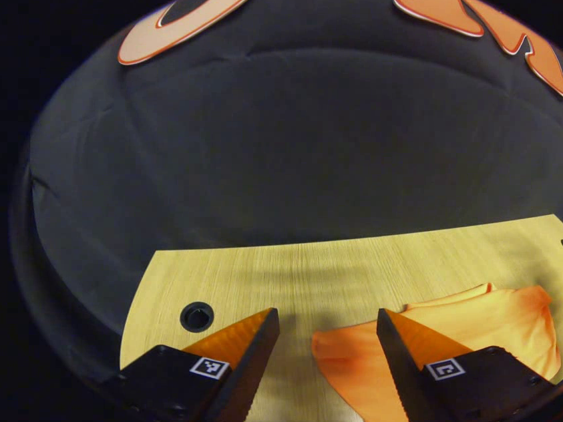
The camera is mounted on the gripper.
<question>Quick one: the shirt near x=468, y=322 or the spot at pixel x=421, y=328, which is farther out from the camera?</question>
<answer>shirt near x=468, y=322</answer>
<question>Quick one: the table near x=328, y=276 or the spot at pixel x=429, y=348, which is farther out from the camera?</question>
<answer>table near x=328, y=276</answer>
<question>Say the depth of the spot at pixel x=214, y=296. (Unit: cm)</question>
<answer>29.3</answer>
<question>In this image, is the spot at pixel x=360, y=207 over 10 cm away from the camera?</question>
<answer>yes</answer>
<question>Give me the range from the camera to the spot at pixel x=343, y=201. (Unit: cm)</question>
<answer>29.2</answer>
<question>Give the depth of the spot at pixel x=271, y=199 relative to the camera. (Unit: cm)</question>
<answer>29.7</answer>
